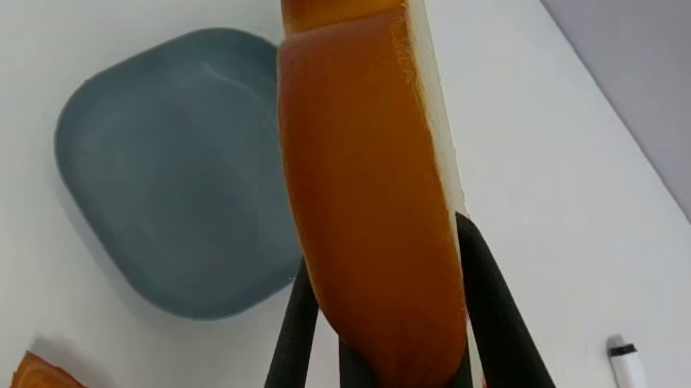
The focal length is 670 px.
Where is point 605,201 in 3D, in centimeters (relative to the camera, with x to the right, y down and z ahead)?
(16.5, 0.6, 42.9)

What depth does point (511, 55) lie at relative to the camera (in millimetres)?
442

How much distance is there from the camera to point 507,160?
0.414 meters

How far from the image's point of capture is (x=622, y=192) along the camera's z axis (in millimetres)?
438

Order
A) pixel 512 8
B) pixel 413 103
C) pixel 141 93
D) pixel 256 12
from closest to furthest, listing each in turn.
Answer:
1. pixel 413 103
2. pixel 141 93
3. pixel 256 12
4. pixel 512 8

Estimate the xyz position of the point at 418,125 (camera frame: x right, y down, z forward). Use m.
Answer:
(0.008, -0.008, 0.079)

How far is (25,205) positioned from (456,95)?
251 mm

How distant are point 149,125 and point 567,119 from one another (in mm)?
263

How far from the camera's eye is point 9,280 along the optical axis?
11.69 inches

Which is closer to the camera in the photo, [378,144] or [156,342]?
[378,144]

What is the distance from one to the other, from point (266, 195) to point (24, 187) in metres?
0.117

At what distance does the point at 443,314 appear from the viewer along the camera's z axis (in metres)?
0.083

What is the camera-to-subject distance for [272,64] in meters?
0.360

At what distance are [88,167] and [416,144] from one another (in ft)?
0.889

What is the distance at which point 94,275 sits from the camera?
0.310 meters

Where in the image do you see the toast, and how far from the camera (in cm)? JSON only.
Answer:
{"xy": [354, 121], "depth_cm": 8.0}

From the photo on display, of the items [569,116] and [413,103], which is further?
[569,116]

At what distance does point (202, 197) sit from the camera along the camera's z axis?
13.25 inches
